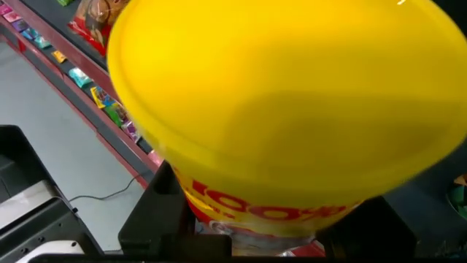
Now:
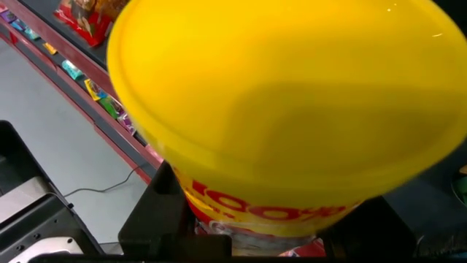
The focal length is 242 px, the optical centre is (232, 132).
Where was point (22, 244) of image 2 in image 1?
[27, 247]
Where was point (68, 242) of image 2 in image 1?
[72, 245]
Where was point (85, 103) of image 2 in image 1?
[90, 111]
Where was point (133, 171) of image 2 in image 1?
[134, 179]
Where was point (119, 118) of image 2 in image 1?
[123, 126]
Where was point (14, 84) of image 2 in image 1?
[20, 91]
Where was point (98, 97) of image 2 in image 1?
[103, 105]
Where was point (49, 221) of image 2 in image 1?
[54, 225]
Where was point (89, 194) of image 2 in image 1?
[89, 201]
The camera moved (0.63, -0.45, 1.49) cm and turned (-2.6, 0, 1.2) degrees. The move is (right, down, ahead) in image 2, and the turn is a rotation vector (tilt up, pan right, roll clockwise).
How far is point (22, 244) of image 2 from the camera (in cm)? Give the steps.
Match in image 1: (27, 247)
Lens distortion: small
With the camera's turn undone = (27, 247) rotated by (2.6, 0, -1.2) degrees = (33, 238)
Parallax in x = 33 - 22 = 11 px
Pixels from centre = 33 - 232 = -199 px
Depth = (focal length * move right - pixels from centre * move ahead) / parallax = (242 * 0.63 - (-199) * 1.49) / 11 = (152.46 - (-296.51)) / 11 = 448.97 / 11 = 40.8 cm
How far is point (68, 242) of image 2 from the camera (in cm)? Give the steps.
Match in image 1: (72, 245)
Lens distortion: small
With the camera's turn undone = (72, 245) rotated by (2.6, 0, -1.2) degrees = (77, 235)
Parallax in x = 77 - 68 = 9 px, too small to triangulate
Estimated depth ≈ 42.1 cm
